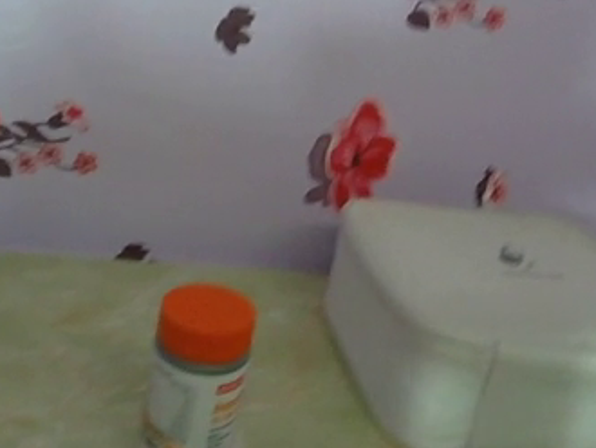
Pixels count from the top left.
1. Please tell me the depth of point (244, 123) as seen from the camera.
65.9 centimeters or so.
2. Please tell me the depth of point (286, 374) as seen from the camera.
53.6 centimeters or so.
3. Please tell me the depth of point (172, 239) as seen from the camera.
68.7 centimeters or so.
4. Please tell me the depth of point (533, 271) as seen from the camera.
55.4 centimeters or so.
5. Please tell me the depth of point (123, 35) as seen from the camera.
60.4 centimeters or so.
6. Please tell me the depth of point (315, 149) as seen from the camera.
68.4 centimeters or so.
